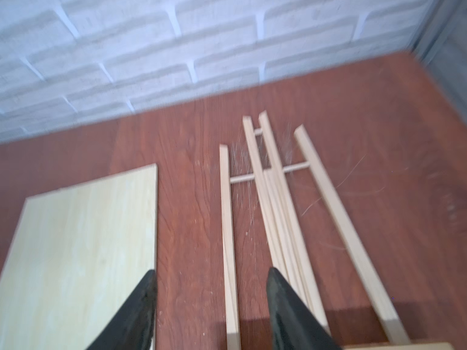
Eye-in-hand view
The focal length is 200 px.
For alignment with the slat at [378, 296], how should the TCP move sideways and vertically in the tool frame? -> For a straight-on approach to the slat at [378, 296], shift the end effector 17.8 centimeters to the right and 13.1 centimeters down.
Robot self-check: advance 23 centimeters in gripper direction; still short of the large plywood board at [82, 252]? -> Nope.
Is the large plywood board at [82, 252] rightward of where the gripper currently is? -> Nope.
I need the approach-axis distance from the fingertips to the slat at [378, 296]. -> Looking down the gripper's axis, the fingertips are behind the slat at [378, 296] by 7.9 centimeters.
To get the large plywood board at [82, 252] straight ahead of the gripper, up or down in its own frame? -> For pointing at the large plywood board at [82, 252], the required vertical shift in the gripper's own frame is down.
